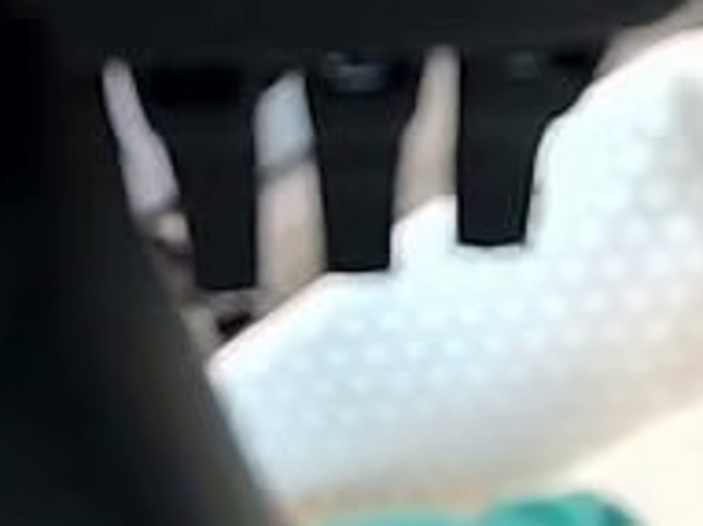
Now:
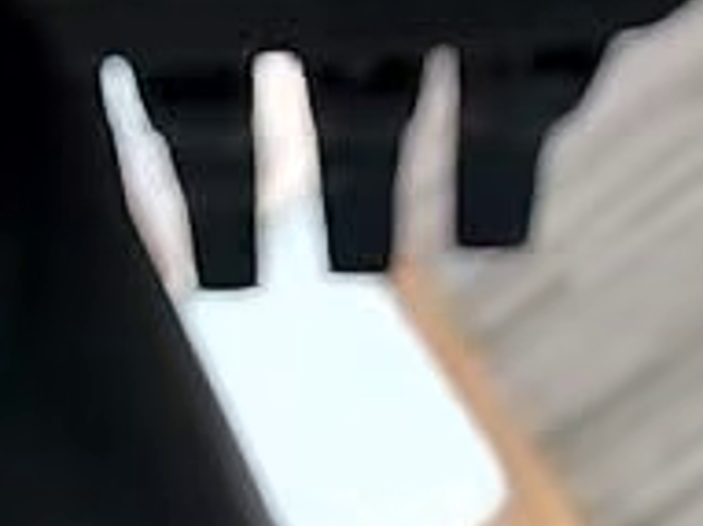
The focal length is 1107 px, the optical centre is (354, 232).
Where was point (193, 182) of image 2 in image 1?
on the gripper
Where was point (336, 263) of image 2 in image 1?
on the gripper
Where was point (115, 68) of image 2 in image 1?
on the gripper
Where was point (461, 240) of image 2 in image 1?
on the gripper
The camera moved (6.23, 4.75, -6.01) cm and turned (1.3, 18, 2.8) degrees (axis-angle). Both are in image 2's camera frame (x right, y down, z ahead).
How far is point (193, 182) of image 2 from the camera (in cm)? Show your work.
In image 1: it moves with the camera, so can't triangulate
Depth: about 11.0 cm
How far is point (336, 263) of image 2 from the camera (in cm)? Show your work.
In image 1: it moves with the camera, so can't triangulate
Depth: about 13.0 cm
